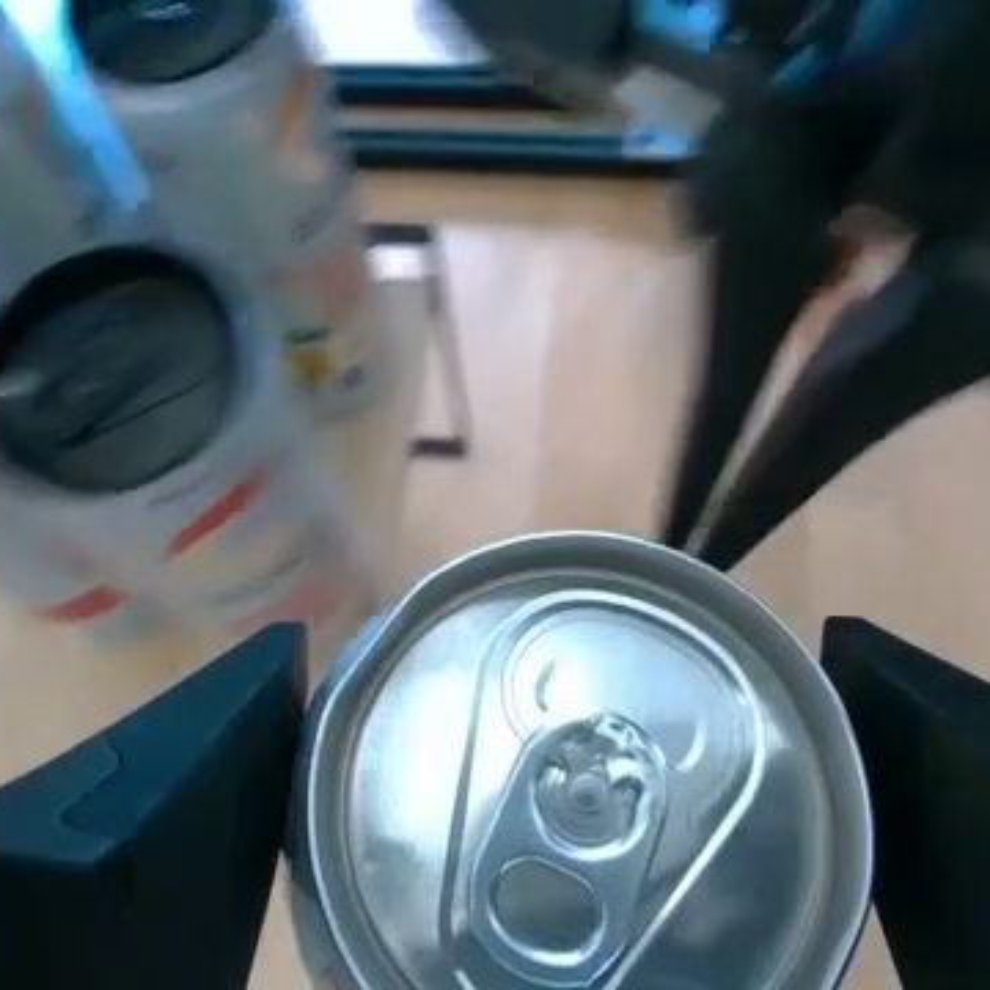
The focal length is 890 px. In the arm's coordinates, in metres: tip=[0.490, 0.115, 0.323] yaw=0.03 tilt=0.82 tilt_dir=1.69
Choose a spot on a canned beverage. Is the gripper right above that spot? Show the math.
Canned beverage: pixel (587, 757)
Spot straight below the gripper: (535, 659)
Gap right in the picture ≈ 0.006 m
Gap up in the picture ≈ -0.015 m
Picture right, in the arm's axes = (cos(yaw), sin(yaw)) = (cos(0.03), sin(0.03)) = (1.000, 0.030)
Picture up, in the arm's axes = (-sin(yaw), cos(yaw)) = (-0.030, 1.000)
Move = gap right × picture right + gap up × picture up = 0.006 × (1.000, 0.030) + (-0.015) × (-0.030, 1.000) = (0.006, -0.015) m
Target = tip + move = (0.490, 0.115) + (0.006, -0.015) = (0.496, 0.100) m
Distance to move = √(0.006² + (-0.015)²) = 0.016 m
Lined up (within 0.02 m)? 0.016 < 0.02, so yes
